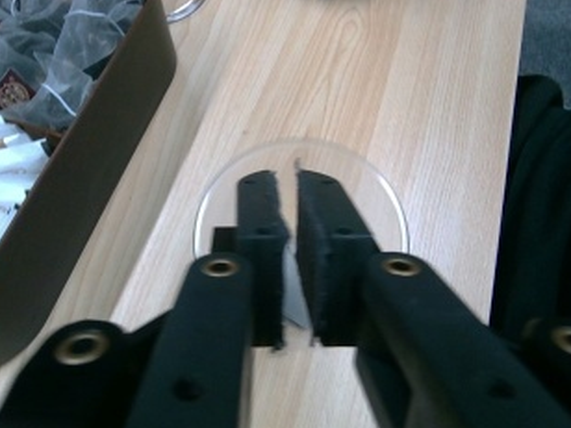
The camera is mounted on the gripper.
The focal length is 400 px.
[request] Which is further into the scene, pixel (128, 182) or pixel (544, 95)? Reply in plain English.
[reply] It's pixel (544, 95).
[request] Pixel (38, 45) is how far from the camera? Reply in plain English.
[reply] About 8.0 inches from the camera.
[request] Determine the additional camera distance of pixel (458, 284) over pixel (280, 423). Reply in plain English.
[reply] I'd say 1.2 inches.
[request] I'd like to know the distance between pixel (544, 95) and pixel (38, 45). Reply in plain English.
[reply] Around 14.7 inches, point to point.
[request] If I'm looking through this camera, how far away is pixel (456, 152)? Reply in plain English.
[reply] Approximately 10.1 inches.
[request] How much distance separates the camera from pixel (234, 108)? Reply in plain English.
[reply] The camera is 10.4 inches from pixel (234, 108).
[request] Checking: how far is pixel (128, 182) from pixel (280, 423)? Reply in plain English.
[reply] ~6.3 inches
